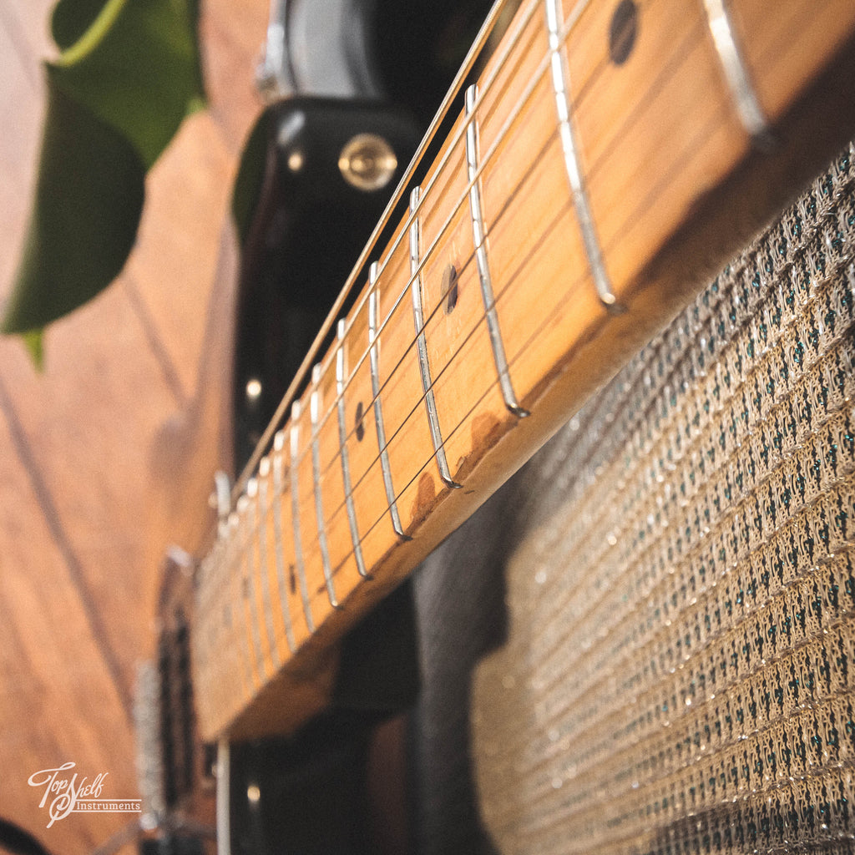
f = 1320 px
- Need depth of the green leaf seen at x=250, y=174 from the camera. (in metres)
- 0.378 m
